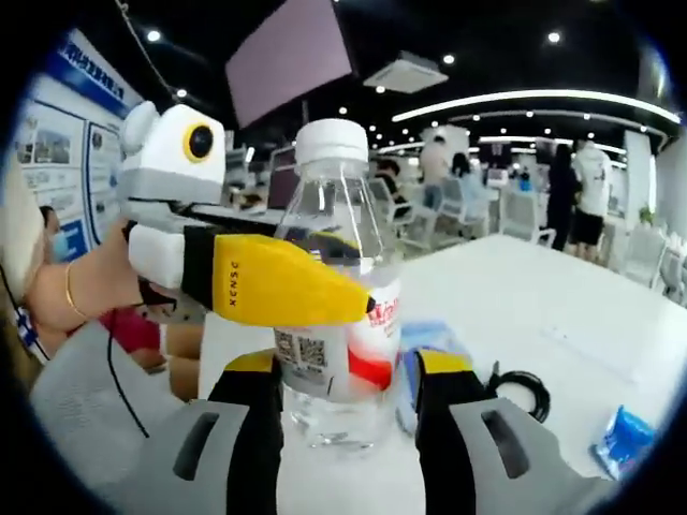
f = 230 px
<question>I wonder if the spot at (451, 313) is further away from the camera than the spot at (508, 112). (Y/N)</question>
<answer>N</answer>
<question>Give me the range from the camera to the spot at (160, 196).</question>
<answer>about 9 centimeters</answer>
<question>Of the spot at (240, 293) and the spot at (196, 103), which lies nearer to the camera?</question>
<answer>the spot at (240, 293)</answer>
